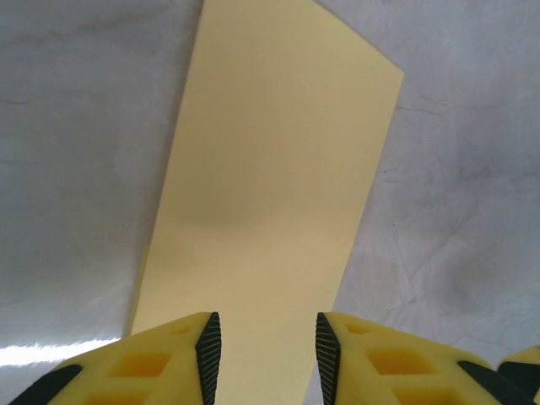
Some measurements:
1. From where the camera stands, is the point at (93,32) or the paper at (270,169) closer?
Looks like the point at (93,32).
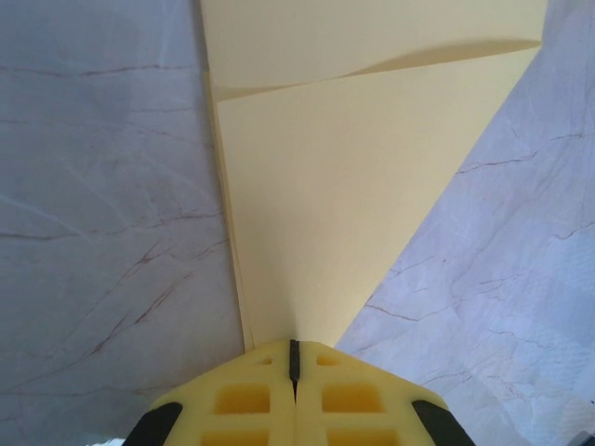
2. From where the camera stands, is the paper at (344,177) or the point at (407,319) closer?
Looks like the paper at (344,177).
